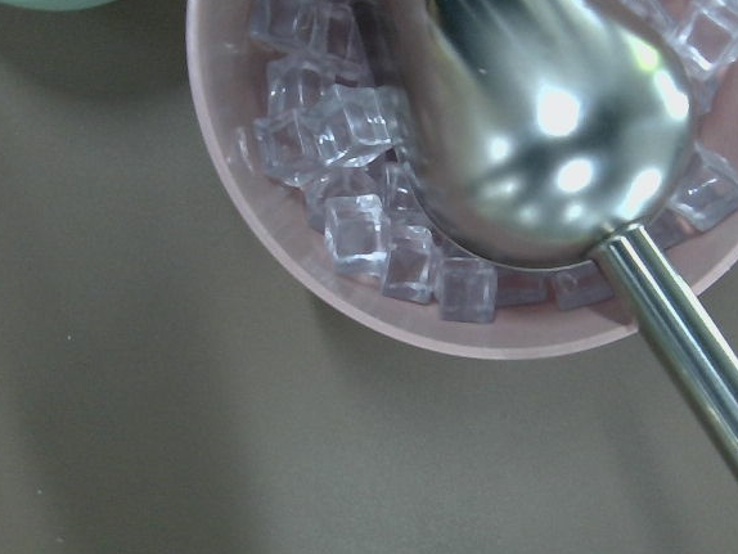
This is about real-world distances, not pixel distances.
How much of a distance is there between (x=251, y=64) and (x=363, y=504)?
0.206 metres

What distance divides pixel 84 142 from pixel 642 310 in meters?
0.250

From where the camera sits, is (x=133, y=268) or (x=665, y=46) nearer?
(x=665, y=46)

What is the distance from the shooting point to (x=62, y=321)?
28.4 centimetres

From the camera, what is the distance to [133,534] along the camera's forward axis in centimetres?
28.9

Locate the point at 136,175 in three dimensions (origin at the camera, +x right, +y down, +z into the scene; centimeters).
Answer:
(-10.9, -4.8, 28.2)

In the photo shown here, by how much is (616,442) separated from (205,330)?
0.681ft

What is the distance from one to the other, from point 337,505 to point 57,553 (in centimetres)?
13.8

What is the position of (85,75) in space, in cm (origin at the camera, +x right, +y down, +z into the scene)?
(-13.3, -9.4, 27.9)

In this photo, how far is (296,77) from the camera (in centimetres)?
22.8

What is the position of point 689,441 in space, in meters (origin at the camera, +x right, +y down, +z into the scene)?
(0.158, 0.081, 0.291)

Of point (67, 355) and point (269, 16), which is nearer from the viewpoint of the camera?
point (269, 16)

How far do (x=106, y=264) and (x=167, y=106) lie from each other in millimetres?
80

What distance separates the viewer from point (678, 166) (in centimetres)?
17.8

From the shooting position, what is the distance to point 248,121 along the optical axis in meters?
0.219

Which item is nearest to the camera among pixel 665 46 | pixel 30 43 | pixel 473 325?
pixel 665 46

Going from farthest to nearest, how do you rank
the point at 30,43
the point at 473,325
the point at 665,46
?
the point at 30,43
the point at 473,325
the point at 665,46

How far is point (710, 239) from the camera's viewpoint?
0.202 metres

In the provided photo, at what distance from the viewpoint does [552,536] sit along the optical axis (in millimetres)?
292

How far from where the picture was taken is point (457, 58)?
0.193 meters

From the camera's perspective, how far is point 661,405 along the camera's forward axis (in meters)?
0.290

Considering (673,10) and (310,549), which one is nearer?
(673,10)

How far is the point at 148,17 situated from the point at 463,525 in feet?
0.937
